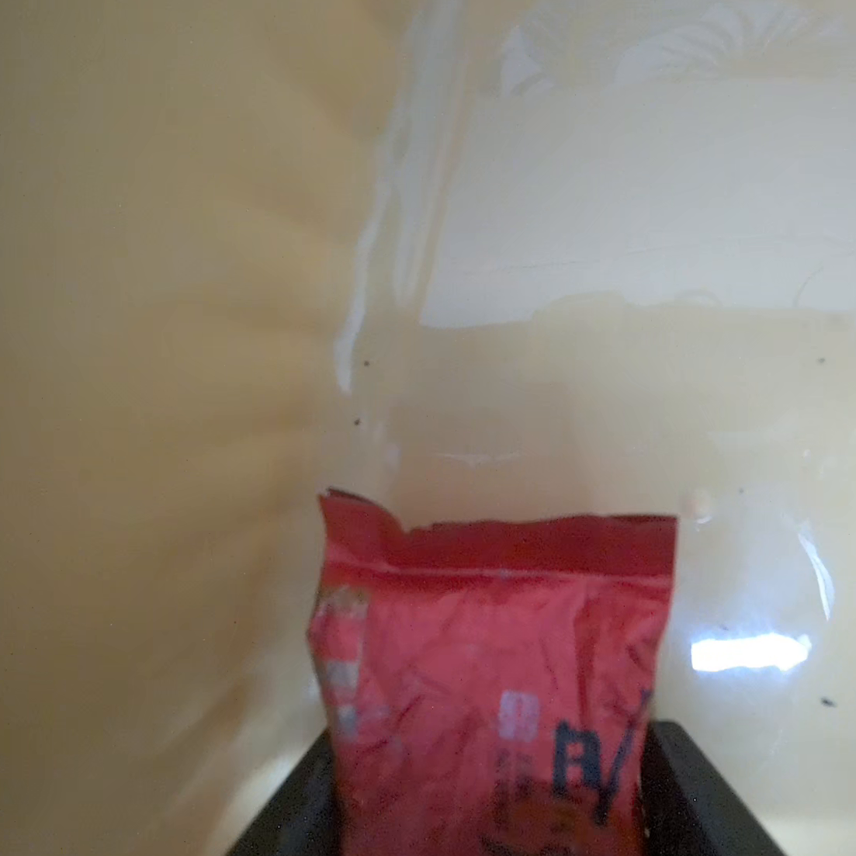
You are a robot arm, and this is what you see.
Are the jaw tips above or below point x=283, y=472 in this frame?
below

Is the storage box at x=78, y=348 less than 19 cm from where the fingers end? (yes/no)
yes

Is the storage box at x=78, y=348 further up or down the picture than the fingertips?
up

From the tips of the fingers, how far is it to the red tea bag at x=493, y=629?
approximately 4.0 cm

